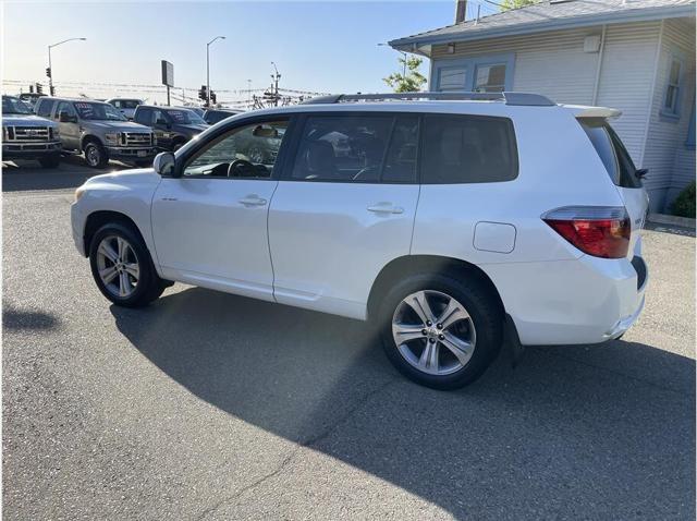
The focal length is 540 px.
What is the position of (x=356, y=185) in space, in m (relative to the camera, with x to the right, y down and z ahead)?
(0.05, -0.50, 3.61)

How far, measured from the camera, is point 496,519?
242 cm

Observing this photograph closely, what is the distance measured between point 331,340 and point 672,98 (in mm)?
10345

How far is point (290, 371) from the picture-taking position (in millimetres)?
3779

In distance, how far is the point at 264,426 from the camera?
3107 mm

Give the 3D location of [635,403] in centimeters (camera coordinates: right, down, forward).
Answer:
(186, 93, 348)

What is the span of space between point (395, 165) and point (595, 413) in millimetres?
2007

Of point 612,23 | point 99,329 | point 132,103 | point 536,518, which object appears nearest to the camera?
point 536,518

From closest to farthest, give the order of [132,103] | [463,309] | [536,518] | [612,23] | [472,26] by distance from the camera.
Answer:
1. [536,518]
2. [463,309]
3. [612,23]
4. [472,26]
5. [132,103]

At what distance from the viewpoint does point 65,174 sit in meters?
14.8

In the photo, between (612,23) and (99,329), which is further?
(612,23)

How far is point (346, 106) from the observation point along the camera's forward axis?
12.5 feet

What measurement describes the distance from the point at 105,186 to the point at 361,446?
334cm

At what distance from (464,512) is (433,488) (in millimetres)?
196

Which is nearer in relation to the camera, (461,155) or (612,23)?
(461,155)

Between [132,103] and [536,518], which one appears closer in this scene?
[536,518]

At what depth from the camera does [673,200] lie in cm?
1162

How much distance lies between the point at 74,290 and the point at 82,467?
3001 mm

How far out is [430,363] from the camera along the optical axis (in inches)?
140

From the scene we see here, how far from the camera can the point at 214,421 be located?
3137mm

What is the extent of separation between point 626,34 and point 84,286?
10463mm

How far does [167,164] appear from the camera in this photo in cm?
438

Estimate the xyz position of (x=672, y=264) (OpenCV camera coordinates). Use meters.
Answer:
(4.33, 0.05, 7.18)
